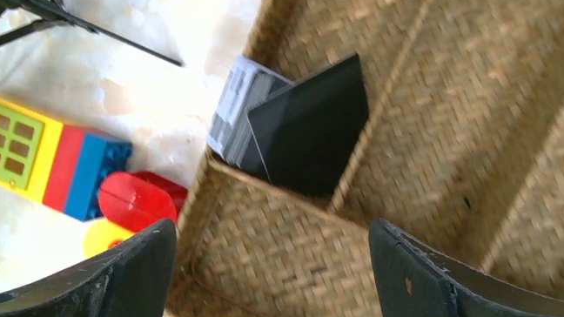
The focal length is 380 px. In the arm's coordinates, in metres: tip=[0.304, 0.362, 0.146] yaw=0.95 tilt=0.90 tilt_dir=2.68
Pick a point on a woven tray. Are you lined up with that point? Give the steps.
Woven tray: pixel (500, 162)
Where the gripper would land if lowered straight down: (297, 211)
Offset right in the image ≈ 0.125 m
Offset up in the image ≈ 0.030 m
Image right, in the arm's axes = (cos(yaw), sin(yaw)) = (cos(0.95), sin(0.95)) = (0.582, 0.813)
Image up, in the arm's axes = (-sin(yaw), cos(yaw)) = (-0.813, 0.582)
Move = offset right * image right + offset up * image up = 0.125 * (0.582, 0.813) + 0.030 * (-0.813, 0.582) = (0.048, 0.119) m
New position = tip + move = (0.304, 0.362) + (0.048, 0.119) = (0.352, 0.481) m
Length of the move = sqrt(0.048^2 + 0.119^2) = 0.128 m
Lined up (within 0.02 m)? 0.128 >= 0.02, so no
